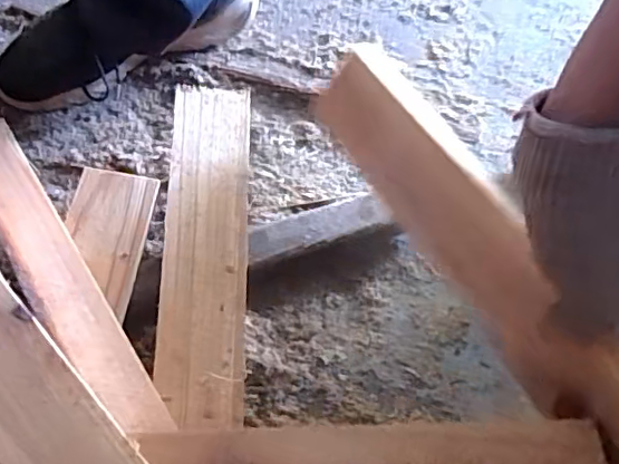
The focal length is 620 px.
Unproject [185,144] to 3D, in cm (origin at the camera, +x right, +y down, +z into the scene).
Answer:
(-10.1, -7.0, 49.9)

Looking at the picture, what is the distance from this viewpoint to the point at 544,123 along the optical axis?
332 millimetres

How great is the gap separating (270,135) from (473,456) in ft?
1.15

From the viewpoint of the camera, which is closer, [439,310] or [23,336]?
[23,336]

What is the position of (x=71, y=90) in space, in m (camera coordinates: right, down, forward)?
(-0.227, -0.136, 0.573)

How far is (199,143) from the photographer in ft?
1.65

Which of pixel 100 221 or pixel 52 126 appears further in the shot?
pixel 52 126

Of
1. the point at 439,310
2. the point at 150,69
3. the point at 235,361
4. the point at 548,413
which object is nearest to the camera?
the point at 548,413

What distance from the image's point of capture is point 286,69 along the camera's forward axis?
0.65m

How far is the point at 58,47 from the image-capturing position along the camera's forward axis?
55.8 centimetres

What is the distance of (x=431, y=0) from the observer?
74.9 cm

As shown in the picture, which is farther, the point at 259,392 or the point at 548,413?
the point at 259,392

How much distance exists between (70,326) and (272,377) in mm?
156

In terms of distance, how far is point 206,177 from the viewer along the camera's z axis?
48.8 cm

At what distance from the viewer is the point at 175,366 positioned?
41.3 centimetres

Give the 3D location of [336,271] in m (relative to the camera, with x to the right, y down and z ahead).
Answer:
(0.019, 0.034, 0.527)

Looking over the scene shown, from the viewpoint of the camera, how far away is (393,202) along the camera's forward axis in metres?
0.47

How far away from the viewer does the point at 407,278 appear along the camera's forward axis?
53.5 cm

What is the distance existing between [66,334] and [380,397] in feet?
0.77

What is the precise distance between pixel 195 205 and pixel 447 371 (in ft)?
0.74

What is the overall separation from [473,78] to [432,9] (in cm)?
10.7

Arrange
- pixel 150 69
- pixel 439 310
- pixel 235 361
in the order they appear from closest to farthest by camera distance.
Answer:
pixel 235 361
pixel 439 310
pixel 150 69

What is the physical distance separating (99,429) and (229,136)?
27.2cm
